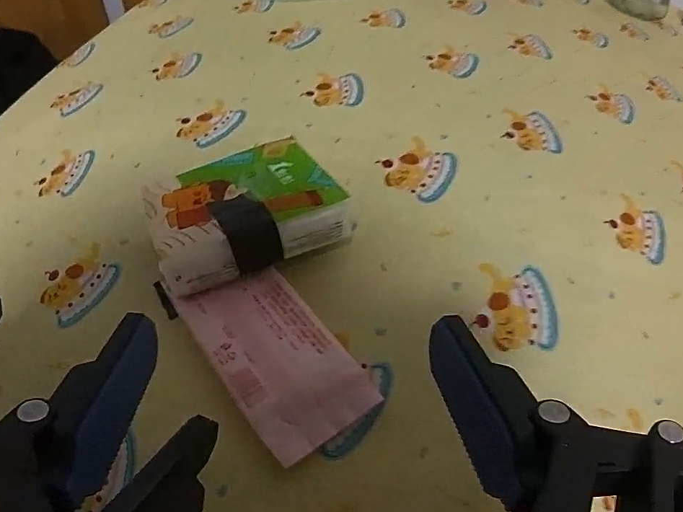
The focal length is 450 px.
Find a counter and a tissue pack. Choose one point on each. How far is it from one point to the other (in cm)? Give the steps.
Counter: at (547, 86), depth ≈ 25.3 cm
Tissue pack: at (249, 216), depth ≈ 15.4 cm
Difference across the image ≈ 20.2 cm
Depth difference = 25.3 - 15.4 = 9.9 cm
Straight-line distance = sqrt(difference across the image^2 + depth difference^2) = sqrt(20.2^2 + 9.9^2) = 22.5 cm
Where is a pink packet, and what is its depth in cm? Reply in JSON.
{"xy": [289, 364], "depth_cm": 13.7}
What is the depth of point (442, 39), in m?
0.301
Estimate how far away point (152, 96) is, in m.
0.274
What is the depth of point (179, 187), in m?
0.174
